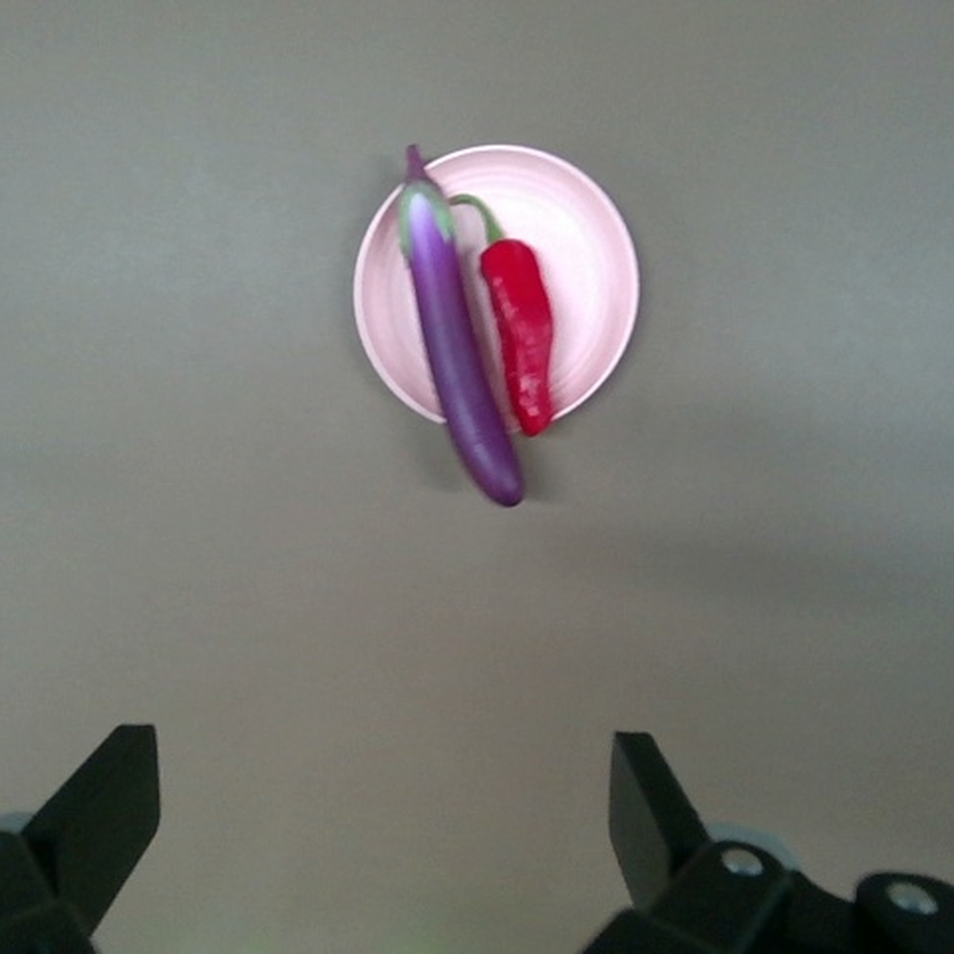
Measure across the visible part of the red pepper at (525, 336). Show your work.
Actual size ≈ 16.1 cm
Edges: (487, 207), (550, 421)
Apparent size = √((550 − 487)² + (421 − 207)²) = 223 px
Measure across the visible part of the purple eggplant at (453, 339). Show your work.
Actual size ≈ 23.2 cm
Edges: (407, 170), (498, 501)
Apparent size = √((498 − 407)² + (501 − 170)²) = 343 px
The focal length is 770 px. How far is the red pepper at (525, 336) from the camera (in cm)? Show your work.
Distance = focal length × actual size ÷ apparent size = 770 × 16.1 ÷ 223 = 55.6 cm
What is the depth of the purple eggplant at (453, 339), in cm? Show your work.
Distance = focal length × actual size ÷ apparent size = 770 × 23.2 ÷ 343 = 52.1 cm
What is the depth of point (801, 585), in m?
0.59
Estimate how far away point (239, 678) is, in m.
0.64
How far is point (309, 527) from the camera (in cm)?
61.2
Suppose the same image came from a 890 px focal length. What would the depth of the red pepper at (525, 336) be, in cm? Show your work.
Distance = focal length × actual size ÷ apparent size = 890 × 16.1 ÷ 223 = 64.3 cm
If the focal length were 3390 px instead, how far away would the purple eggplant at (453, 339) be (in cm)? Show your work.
Distance = focal length × actual size ÷ apparent size = 3390 × 23.2 ÷ 343 = 229.3 cm
